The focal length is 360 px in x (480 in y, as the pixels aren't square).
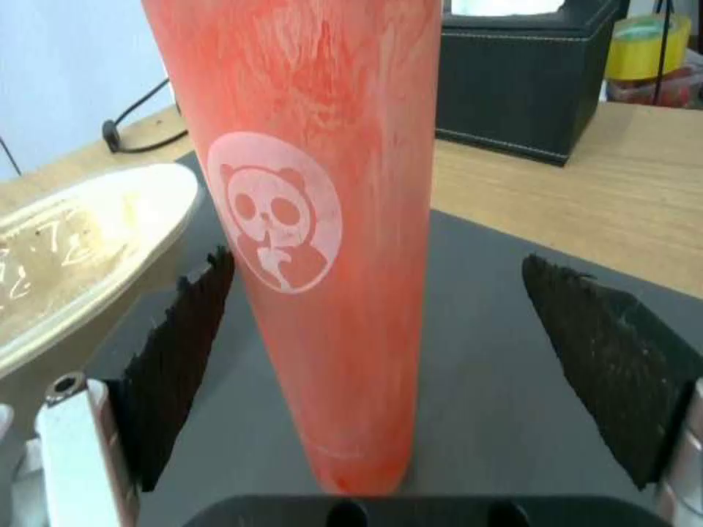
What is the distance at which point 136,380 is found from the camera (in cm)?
7.6

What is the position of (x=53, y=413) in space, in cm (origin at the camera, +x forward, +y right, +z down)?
(6.6, -5.6, 2.1)

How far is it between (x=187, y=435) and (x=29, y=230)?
0.17 meters

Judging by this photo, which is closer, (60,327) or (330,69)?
(330,69)

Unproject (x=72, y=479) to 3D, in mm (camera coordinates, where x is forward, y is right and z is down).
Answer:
(59, -46, 27)

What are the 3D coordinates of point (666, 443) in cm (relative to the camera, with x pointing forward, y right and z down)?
(7.7, 6.9, 3.0)

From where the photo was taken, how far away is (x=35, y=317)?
24.8cm

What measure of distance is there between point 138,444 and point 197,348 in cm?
2.7

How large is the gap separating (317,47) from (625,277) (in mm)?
274

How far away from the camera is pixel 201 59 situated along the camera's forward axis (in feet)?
0.23

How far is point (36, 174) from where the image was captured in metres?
0.53

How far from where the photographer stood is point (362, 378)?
0.12 metres

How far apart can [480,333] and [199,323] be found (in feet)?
0.62

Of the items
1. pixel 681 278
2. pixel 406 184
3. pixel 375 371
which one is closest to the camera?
pixel 406 184

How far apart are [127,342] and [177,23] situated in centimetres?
5.3

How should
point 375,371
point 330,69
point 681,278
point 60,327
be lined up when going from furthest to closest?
point 681,278
point 60,327
point 375,371
point 330,69

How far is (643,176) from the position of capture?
0.33 m

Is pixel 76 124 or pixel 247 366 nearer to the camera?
pixel 247 366

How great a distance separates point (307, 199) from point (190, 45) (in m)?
0.03

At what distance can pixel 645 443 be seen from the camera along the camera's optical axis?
81 mm

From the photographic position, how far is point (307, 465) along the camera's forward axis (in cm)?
19.7

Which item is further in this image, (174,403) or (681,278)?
(681,278)

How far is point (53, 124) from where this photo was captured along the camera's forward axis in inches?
33.56
